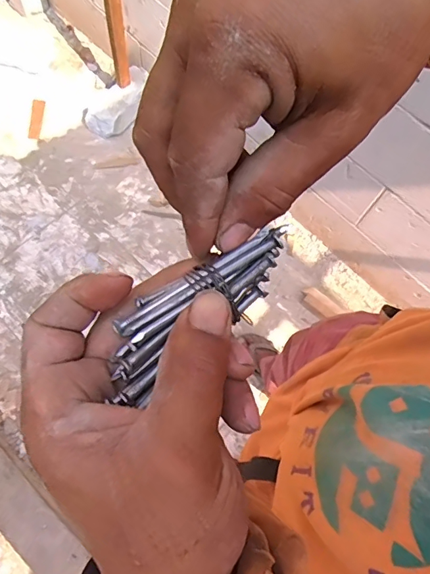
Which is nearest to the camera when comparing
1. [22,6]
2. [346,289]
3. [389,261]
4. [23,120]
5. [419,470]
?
[419,470]

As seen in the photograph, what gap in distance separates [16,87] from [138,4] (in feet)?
1.985

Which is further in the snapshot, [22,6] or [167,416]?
[22,6]

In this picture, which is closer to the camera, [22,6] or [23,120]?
[23,120]

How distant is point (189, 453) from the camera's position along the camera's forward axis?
13.6 centimetres

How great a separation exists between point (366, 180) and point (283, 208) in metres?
1.055

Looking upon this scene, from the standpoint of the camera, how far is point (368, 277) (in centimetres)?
145.2

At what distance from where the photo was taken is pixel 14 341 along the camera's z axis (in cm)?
130.4

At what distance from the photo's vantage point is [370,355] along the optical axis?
35.0 cm

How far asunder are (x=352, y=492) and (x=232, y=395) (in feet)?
0.510

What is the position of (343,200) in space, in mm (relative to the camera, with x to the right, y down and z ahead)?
(356, -239, 1247)

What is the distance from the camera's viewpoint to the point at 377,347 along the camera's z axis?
0.349 metres

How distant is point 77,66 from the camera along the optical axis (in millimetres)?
1733

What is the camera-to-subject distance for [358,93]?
0.445ft

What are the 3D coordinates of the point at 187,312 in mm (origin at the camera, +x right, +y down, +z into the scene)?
(-10, 9, 159)

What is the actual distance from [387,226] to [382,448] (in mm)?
1019

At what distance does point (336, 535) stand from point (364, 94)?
24.5 cm

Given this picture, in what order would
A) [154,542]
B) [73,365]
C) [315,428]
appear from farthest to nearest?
[315,428]
[73,365]
[154,542]

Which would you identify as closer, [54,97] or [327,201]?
[327,201]

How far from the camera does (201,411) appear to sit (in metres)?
0.141

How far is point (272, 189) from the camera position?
6.08 inches

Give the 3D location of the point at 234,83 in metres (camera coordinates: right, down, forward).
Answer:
(0.005, -0.056, 0.125)

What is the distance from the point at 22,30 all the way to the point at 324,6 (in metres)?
2.068
